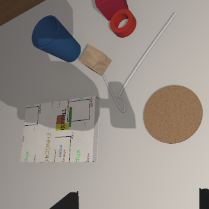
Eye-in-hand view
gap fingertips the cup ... 39.1 cm
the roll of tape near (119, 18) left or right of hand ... Left
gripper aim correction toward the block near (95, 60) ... Left: 7.2 cm; up: 15.0 cm
